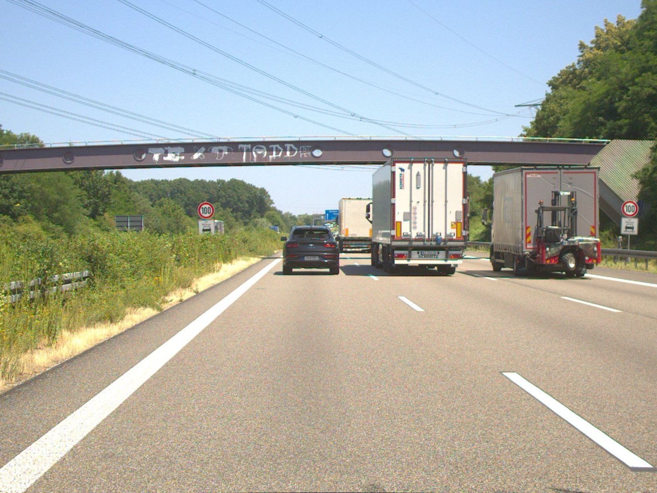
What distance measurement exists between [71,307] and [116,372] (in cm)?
606

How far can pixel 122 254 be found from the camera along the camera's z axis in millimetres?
27973

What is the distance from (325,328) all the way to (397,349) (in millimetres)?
3660

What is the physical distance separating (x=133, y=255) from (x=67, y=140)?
5263cm

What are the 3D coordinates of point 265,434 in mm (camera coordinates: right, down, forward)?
(-462, 1382, 10405)

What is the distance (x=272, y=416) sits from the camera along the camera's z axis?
11.3 metres

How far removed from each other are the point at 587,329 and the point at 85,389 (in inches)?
406

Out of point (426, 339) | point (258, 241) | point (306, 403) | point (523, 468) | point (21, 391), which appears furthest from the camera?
point (258, 241)

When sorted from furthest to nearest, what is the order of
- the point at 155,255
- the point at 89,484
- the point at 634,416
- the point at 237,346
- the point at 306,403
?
1. the point at 155,255
2. the point at 237,346
3. the point at 306,403
4. the point at 634,416
5. the point at 89,484

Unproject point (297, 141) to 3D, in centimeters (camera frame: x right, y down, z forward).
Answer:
(-177, -590, 7948)

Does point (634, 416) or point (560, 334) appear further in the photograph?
point (560, 334)

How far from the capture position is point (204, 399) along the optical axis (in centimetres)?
1256

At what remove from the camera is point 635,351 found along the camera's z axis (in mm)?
17638

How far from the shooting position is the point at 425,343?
62.2 ft

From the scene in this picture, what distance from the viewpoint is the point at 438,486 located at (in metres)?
8.32

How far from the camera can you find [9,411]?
1184cm

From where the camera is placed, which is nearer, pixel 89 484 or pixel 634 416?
pixel 89 484

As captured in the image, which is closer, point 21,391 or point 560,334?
point 21,391

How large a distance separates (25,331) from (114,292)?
6212 millimetres

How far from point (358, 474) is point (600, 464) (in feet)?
5.22

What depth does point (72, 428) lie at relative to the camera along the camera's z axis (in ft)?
34.9

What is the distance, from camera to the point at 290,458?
930cm

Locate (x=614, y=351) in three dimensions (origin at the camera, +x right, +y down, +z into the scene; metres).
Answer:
(3.61, 1.31, 17.76)
